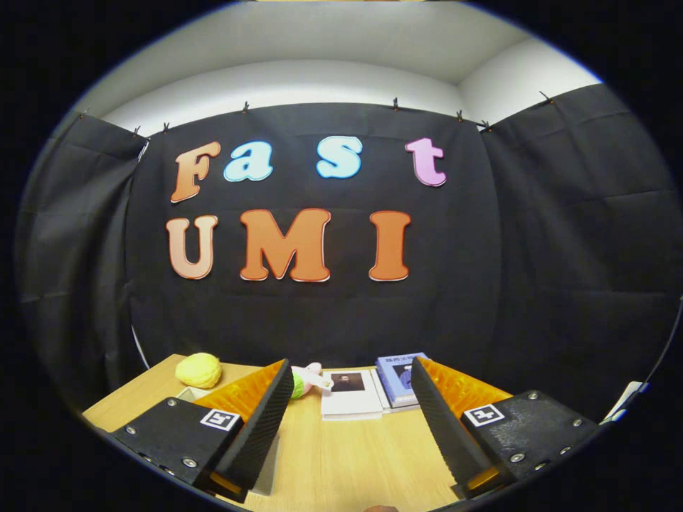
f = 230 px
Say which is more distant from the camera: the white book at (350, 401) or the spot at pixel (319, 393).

The spot at pixel (319, 393) is further away.

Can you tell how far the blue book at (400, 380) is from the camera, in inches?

I'd say 20.4 in.

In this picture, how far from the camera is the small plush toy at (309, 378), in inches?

It's about 22.3 in away.

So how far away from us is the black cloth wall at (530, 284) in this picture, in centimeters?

Maybe 73.8 cm.

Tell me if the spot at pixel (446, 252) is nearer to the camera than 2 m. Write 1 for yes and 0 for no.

1

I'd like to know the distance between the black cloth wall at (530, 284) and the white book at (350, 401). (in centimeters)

About 86.7 cm, straight-line.

